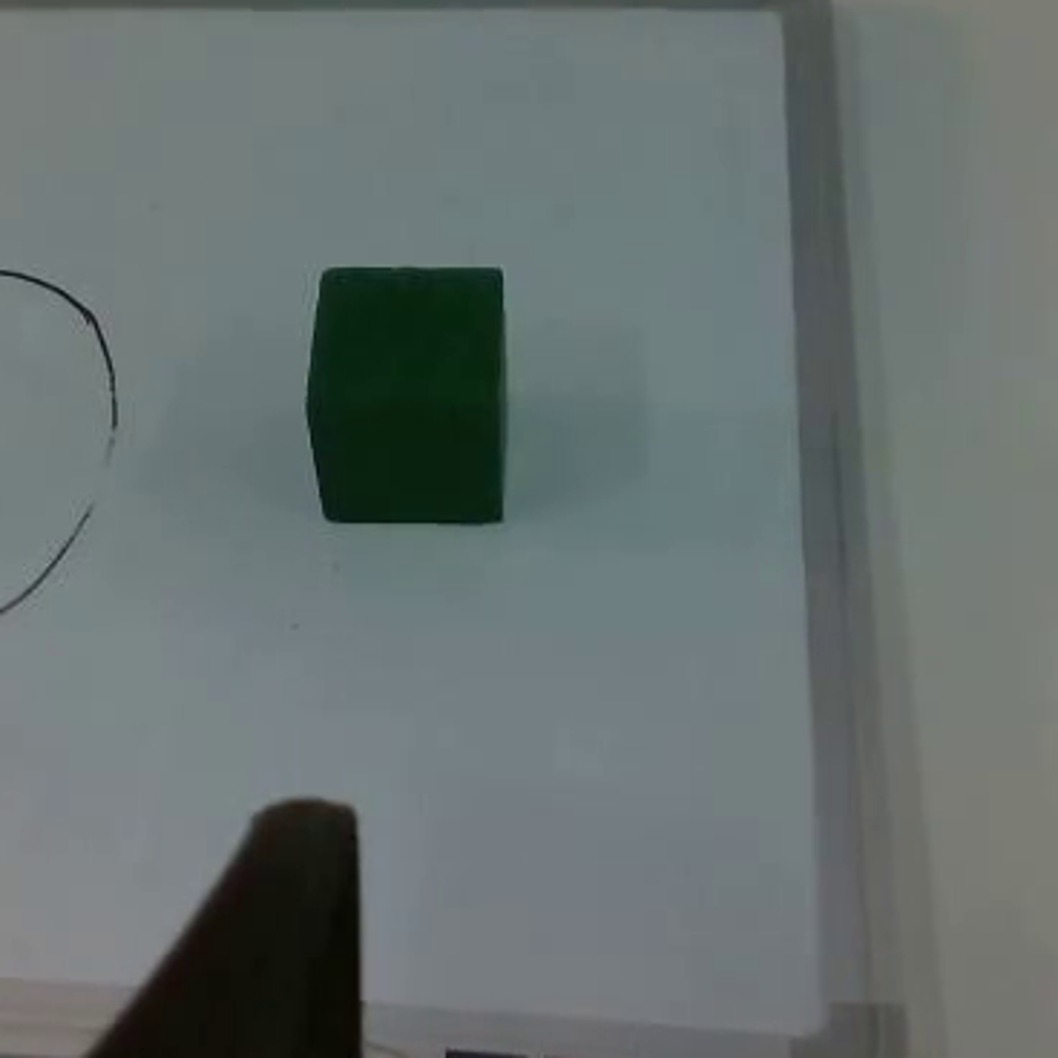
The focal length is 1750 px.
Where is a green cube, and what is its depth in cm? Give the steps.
Pixel: (409, 395)
Opposite edges: (408, 268), (408, 521)
Apparent size = 521 - 268 = 253 px
Physical size ≈ 6.7 cm
Distance from the camera = focal length * physical size / apparent size = 1750 * 6.7 / 253 = 46.3 cm
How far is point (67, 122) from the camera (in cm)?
59.0
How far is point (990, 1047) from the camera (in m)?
0.373
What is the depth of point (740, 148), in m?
0.554
